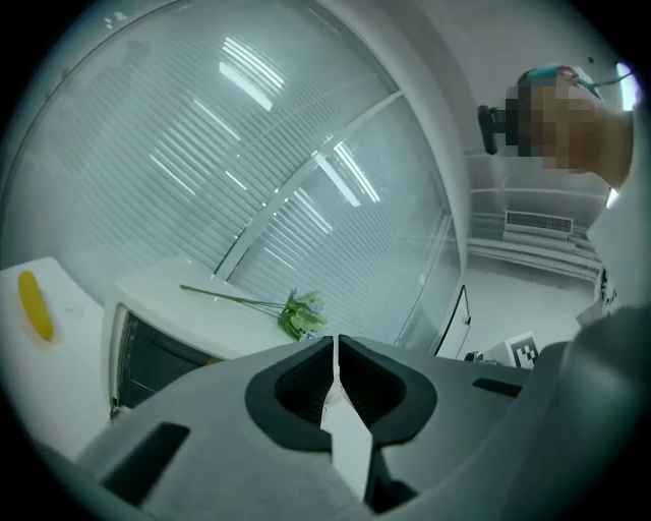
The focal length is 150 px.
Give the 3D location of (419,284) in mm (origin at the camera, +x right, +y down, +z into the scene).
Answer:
(656, 174, 1015)

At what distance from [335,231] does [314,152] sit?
0.30 metres

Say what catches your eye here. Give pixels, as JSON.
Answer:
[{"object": "yellow food", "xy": [36, 303]}]

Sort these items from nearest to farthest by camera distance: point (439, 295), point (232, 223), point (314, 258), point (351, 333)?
point (232, 223) < point (314, 258) < point (351, 333) < point (439, 295)

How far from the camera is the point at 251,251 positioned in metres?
0.43

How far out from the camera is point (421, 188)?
0.86 m

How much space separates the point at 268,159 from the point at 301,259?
343 mm

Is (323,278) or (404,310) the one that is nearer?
(323,278)

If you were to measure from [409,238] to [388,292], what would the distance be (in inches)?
13.75

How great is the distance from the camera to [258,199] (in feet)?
1.35

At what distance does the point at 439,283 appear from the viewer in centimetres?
123.5

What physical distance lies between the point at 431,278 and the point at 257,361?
1.36 m

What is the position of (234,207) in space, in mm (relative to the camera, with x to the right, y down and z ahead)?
(-267, -151, 380)

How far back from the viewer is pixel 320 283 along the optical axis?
0.58 meters

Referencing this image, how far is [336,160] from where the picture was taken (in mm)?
518

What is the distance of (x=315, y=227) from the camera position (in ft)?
1.74

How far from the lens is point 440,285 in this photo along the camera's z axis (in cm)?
125.5

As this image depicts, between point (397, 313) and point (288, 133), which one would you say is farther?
point (397, 313)
